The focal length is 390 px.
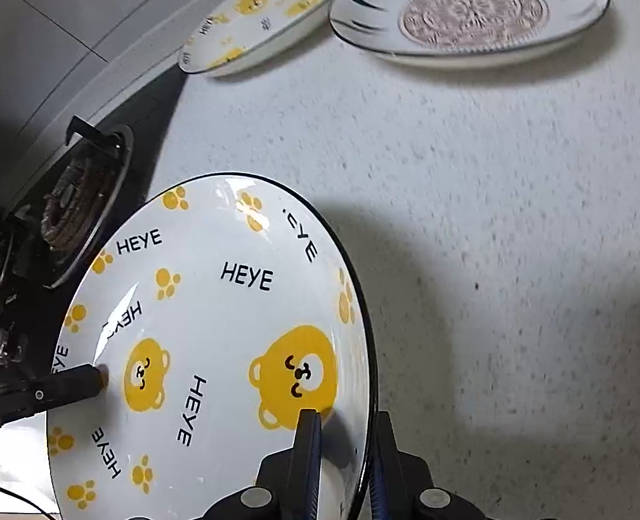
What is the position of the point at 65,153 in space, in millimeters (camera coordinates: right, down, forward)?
(-449, -209, 570)

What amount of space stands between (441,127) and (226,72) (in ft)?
0.772

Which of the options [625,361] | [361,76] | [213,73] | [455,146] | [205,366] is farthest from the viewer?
[213,73]

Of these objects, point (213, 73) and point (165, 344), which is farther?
point (213, 73)

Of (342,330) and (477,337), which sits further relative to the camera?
(477,337)

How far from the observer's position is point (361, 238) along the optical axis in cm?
20.3

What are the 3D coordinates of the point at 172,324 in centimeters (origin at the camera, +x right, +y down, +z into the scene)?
(-7.8, 3.2, 19.3)

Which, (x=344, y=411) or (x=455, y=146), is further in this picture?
(x=455, y=146)

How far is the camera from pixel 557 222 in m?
0.157

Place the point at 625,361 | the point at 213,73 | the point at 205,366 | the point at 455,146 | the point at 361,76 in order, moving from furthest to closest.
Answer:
the point at 213,73, the point at 361,76, the point at 455,146, the point at 205,366, the point at 625,361

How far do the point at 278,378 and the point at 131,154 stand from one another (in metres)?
0.345

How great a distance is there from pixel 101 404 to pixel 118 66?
1.741 feet

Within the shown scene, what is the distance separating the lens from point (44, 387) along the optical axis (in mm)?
179

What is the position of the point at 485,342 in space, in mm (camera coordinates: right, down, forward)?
(70, 33, 152)

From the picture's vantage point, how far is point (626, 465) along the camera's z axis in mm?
102

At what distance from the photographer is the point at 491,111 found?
19.7cm

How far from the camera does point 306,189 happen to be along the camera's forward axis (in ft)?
0.772

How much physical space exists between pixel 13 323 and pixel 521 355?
0.596m

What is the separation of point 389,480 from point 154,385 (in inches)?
5.93

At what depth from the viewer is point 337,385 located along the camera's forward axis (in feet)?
0.430

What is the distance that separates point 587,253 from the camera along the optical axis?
0.144m

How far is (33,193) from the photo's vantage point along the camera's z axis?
61.1cm

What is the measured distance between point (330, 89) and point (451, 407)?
0.228 m
